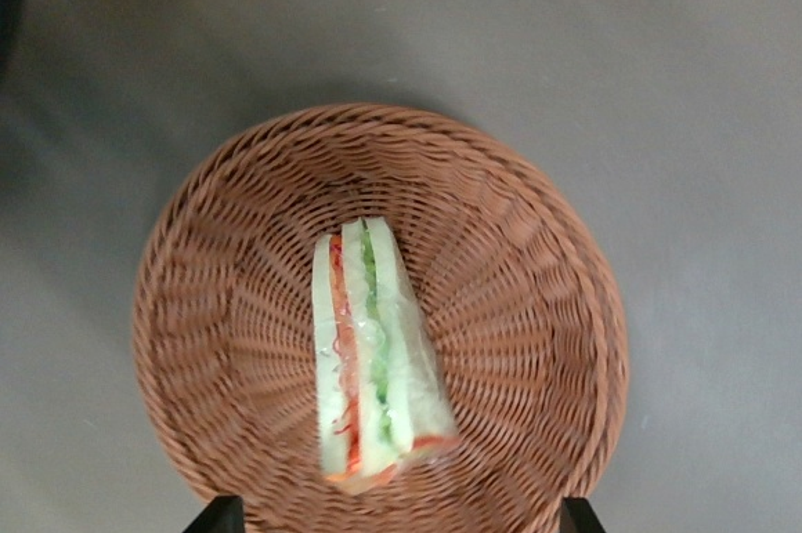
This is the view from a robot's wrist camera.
The wrapped triangular white-bread sandwich — how wide is it in reality in mm? No need to be exact. Answer in JSON.
Answer:
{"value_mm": 61}
